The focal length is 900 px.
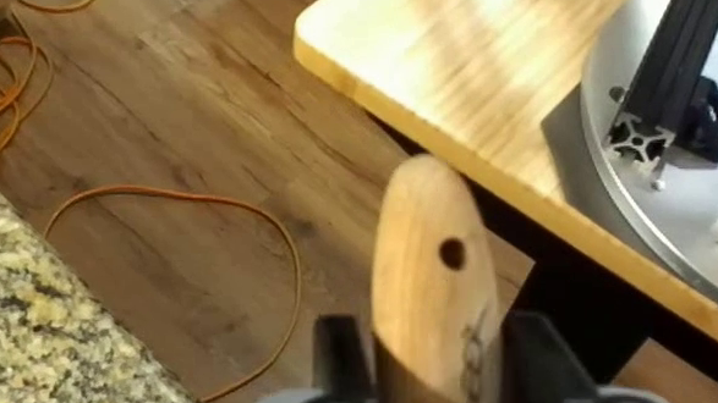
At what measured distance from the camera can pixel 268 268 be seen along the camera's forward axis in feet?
4.76

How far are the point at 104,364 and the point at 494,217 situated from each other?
0.689ft

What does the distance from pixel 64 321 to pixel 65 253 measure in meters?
1.08

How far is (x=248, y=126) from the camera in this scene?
5.381ft

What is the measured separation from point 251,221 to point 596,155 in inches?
43.71

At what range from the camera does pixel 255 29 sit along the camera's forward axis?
1811 mm

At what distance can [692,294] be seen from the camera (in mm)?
397

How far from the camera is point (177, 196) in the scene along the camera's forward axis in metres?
1.51

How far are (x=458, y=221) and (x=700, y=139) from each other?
30.6 centimetres

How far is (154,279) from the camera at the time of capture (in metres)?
1.40

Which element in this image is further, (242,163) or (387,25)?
(242,163)

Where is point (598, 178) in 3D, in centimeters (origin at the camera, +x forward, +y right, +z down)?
(43.0, 11.0, -0.9)

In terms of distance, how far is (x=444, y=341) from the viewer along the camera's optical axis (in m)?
0.15

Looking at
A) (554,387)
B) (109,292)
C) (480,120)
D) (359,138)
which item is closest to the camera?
(554,387)

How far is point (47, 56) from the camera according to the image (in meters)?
1.67

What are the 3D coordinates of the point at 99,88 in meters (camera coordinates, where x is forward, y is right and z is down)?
(1.641, -0.478, -0.208)

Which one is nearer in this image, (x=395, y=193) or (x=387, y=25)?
(x=395, y=193)

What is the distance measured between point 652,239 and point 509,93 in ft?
0.34

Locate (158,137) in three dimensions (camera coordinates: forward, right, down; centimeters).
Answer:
(158.8, -35.8, -11.4)

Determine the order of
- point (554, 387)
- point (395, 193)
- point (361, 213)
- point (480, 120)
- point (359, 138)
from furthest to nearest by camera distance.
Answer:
point (359, 138), point (361, 213), point (480, 120), point (395, 193), point (554, 387)

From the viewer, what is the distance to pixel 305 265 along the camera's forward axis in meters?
1.47

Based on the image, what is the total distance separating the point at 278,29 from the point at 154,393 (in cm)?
152.2

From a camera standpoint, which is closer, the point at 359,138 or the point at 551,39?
the point at 551,39
